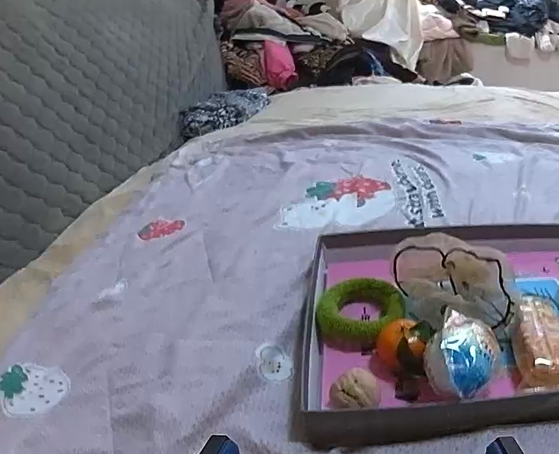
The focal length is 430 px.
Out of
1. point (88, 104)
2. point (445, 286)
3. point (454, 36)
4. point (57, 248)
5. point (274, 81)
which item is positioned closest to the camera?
point (445, 286)

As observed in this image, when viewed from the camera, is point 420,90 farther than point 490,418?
Yes

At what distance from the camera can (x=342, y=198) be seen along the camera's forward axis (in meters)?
0.57

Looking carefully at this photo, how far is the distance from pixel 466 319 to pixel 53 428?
0.33 metres

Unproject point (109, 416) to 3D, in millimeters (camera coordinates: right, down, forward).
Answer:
(-137, 135, 291)

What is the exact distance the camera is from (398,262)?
342mm

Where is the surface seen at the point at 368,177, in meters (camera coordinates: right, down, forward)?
(0.128, -0.074, 0.625)

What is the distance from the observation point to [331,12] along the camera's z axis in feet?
7.54

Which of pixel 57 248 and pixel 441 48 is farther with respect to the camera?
pixel 441 48

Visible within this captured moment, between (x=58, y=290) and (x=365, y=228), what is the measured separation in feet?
1.26

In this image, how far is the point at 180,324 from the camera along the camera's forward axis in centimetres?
38.3

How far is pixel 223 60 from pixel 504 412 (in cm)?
179.9

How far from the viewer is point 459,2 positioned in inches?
96.84

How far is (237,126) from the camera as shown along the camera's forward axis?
4.061 ft

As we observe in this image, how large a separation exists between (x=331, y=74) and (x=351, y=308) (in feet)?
5.44

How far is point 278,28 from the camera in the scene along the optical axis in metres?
1.82

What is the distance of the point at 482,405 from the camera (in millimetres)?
217
